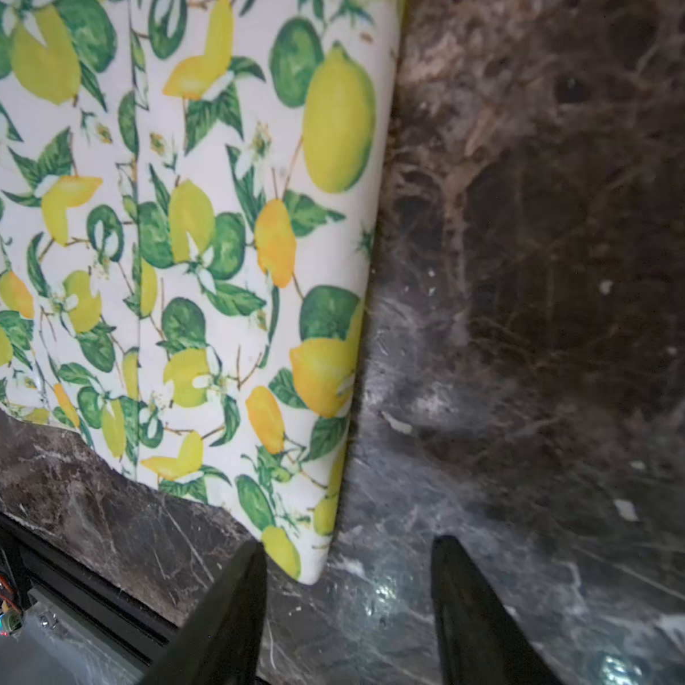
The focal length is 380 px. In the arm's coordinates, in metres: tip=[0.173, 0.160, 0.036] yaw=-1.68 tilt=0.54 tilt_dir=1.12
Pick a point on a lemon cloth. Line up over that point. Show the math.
Lemon cloth: at (123, 162)
Where the gripper would land: (396, 489)
Error right in the image ≈ -0.103 m
Error up in the image ≈ 0.091 m
Image right, in the arm's axes = (cos(yaw), sin(yaw)) = (cos(-1.68), sin(-1.68)) = (-0.109, -0.994)
Image up, in the arm's axes = (-sin(yaw), cos(yaw)) = (0.994, -0.109)
Move = error right · image right + error up · image up = -0.103 · (-0.109, -0.994) + 0.091 · (0.994, -0.109) = (0.102, 0.092) m
Target = tip + move = (0.173, 0.160) + (0.102, 0.092) = (0.275, 0.252) m
Length of the move = √(0.102² + 0.092²) = 0.137 m
Lined up before moving (within 0.02 m)? 0.137 ≥ 0.02, so no
